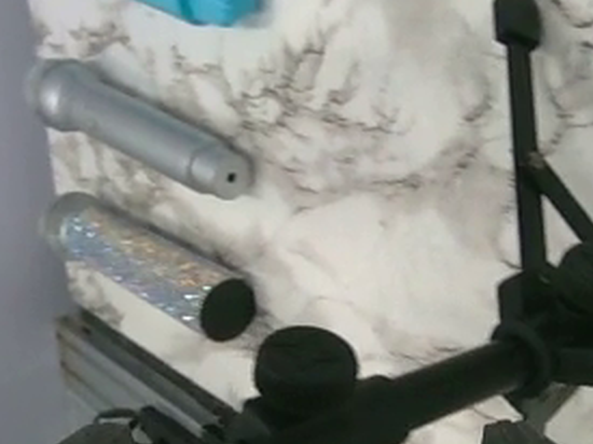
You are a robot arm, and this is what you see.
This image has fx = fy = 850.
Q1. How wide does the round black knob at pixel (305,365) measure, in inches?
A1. 0.8 inches

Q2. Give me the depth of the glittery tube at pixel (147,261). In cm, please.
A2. 51.5 centimeters

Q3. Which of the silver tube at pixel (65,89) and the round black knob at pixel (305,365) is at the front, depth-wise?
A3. the round black knob

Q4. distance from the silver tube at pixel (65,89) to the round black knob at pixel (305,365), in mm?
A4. 439 millimeters

